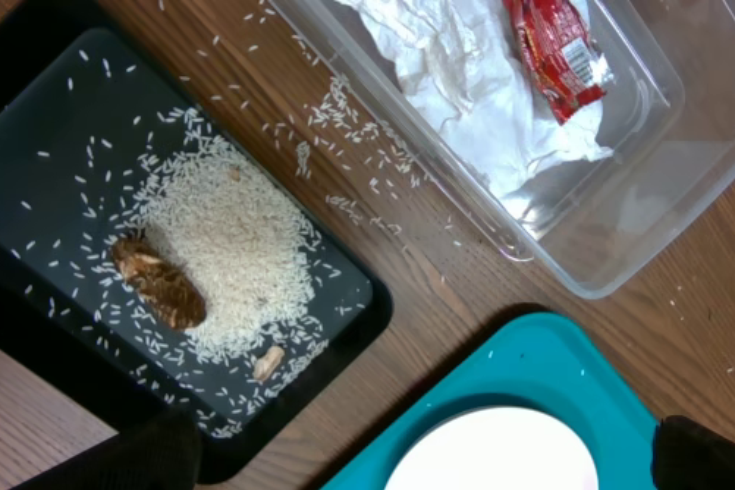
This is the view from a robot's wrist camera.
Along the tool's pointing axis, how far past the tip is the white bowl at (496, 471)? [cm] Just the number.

20.8

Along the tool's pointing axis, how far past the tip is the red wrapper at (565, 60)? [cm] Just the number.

27.2

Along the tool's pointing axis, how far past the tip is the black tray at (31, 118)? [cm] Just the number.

22.0

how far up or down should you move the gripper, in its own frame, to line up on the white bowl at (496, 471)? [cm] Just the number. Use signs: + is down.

25.3

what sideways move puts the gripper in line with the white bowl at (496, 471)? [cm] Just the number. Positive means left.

-5.5

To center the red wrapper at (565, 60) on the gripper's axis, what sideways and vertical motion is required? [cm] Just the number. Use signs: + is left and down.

[-8.9, -5.6]

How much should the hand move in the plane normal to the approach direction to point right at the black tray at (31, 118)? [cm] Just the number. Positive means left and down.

[23.8, -2.8]

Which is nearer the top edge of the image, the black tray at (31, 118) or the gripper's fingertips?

the black tray at (31, 118)

